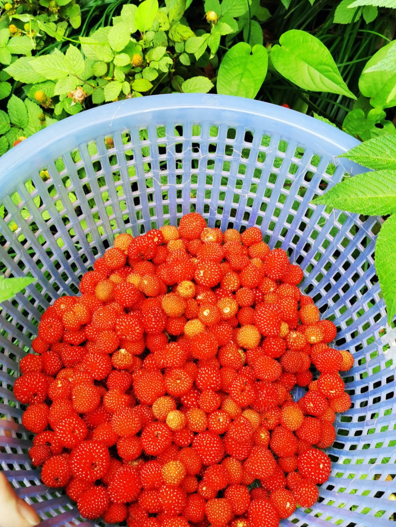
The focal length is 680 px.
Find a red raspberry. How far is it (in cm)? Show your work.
Position in the image: (90, 460)
Edges: (74, 476), (104, 445)
Apparent span = √((104 - 74)² + (476 - 445)²) = 43 px
Physical span ≈ 2.0 cm
Depth = focal length × physical span / apparent span = 680 × 2.0 / 43 = 31.6 cm
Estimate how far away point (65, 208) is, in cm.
36.1
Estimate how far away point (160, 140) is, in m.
0.355
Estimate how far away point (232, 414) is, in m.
0.340
